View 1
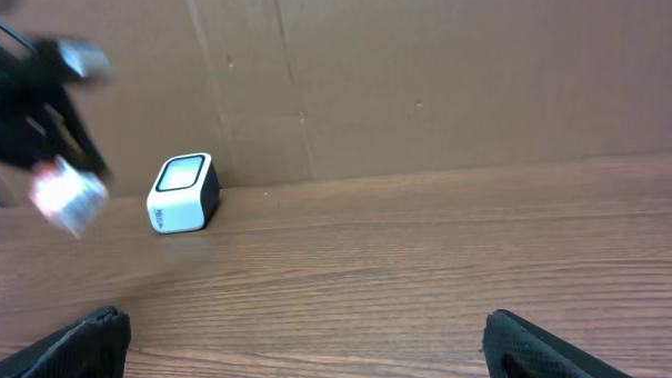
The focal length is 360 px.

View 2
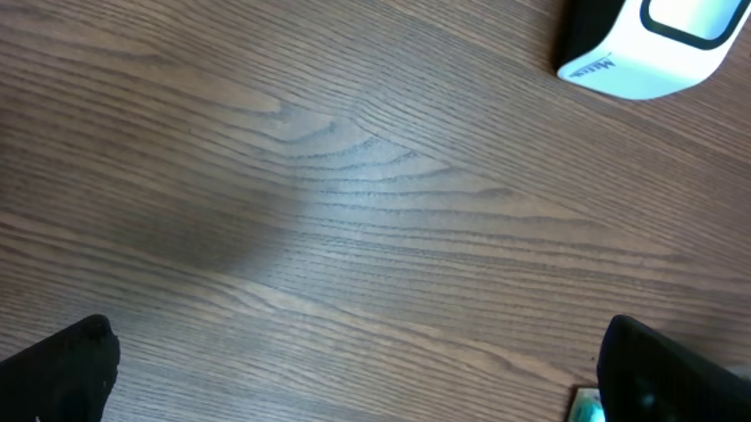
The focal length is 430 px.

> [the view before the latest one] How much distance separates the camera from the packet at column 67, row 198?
It's roughly 29.2 centimetres from the lens.
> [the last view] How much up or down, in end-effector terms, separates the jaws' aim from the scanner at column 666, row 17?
Roughly 5.2 centimetres up.
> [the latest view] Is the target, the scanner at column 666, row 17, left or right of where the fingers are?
I'd say right.
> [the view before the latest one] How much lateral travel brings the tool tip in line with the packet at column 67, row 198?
About 20.3 centimetres to the left.
